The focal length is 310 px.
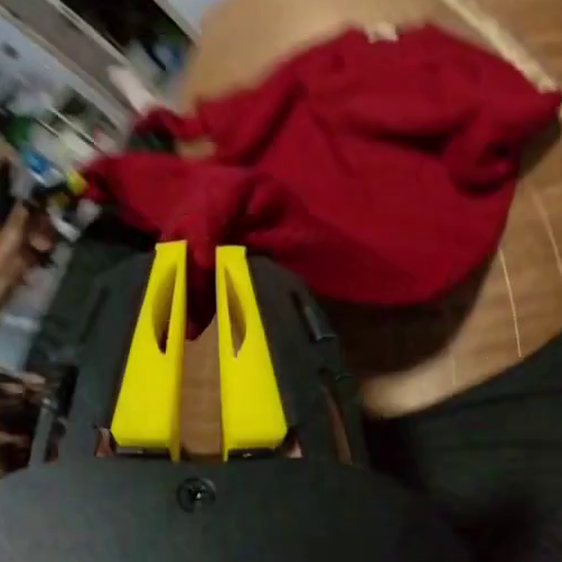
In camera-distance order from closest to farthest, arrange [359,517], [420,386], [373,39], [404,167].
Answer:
[359,517] < [420,386] < [404,167] < [373,39]

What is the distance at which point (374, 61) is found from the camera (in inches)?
18.23

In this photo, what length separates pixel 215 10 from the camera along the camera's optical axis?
3.477ft

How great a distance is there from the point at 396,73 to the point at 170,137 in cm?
49.3

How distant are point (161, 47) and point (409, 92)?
3508 mm

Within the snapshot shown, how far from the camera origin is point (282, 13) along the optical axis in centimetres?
72.3

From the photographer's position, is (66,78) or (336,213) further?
(66,78)

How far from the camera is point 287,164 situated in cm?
48.2

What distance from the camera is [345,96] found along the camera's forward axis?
47.0cm

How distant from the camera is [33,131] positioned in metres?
1.869

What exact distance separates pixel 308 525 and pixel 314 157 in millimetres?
475

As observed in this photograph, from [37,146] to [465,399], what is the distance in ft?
10.010

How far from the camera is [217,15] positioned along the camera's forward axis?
101.4cm

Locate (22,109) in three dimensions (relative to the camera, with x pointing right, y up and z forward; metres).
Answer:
(-2.103, 1.464, 1.741)

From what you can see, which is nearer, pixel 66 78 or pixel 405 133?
pixel 405 133

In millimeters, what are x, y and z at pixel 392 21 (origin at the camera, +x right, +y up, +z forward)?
(257, 498, 483)

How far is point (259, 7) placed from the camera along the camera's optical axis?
836 millimetres

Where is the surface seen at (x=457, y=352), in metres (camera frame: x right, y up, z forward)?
(0.178, -0.070, 0.288)

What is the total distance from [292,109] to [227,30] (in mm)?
687

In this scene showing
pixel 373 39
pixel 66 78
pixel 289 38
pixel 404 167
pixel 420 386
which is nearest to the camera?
pixel 420 386

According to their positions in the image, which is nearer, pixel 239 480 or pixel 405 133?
pixel 239 480

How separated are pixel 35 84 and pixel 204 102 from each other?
8.366ft

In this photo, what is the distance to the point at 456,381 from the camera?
27.8 cm
